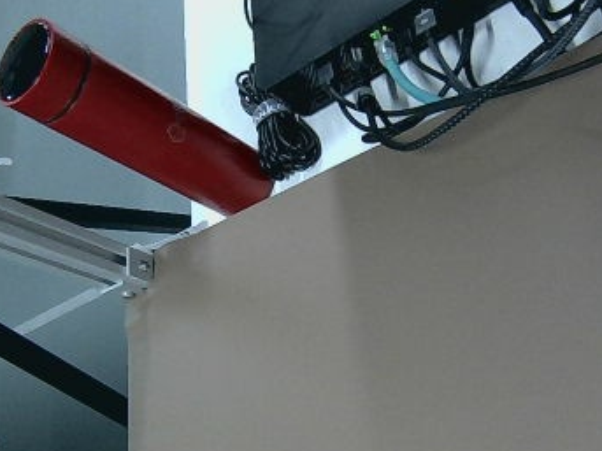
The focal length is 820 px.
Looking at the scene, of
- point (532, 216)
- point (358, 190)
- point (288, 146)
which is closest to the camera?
point (532, 216)

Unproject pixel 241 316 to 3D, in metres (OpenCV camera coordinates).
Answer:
(-0.039, 0.059, 0.528)

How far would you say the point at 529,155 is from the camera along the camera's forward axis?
0.436 meters

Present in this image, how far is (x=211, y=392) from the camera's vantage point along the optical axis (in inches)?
20.70

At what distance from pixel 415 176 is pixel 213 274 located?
160 millimetres

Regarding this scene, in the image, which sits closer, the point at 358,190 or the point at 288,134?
the point at 358,190

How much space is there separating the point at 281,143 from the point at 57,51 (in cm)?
17.3

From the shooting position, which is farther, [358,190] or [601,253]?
[358,190]

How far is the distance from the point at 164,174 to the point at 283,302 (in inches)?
5.36

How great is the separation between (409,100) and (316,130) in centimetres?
9.1

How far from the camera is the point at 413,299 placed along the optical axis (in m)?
0.454

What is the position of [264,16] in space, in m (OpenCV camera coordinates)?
(-0.027, -0.153, 0.622)

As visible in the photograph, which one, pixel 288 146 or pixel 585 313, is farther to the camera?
pixel 288 146

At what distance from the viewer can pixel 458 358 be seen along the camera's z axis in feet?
1.400

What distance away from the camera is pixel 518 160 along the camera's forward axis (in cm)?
43.9

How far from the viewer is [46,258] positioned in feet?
1.761

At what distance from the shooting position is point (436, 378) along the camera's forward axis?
431 millimetres

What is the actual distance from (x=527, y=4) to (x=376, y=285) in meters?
0.185

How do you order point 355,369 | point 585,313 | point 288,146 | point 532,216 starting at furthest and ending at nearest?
point 288,146 > point 355,369 > point 532,216 > point 585,313

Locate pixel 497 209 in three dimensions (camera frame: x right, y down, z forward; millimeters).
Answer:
(106, -9, 438)

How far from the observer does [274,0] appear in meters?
0.619

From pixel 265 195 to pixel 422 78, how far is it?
0.150m

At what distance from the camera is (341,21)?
0.565 metres
